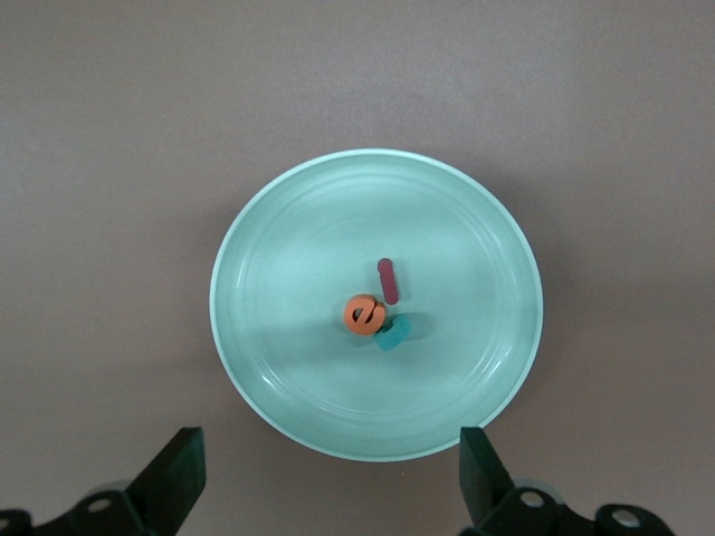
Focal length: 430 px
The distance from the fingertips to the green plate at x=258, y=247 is fourteen centimetres.
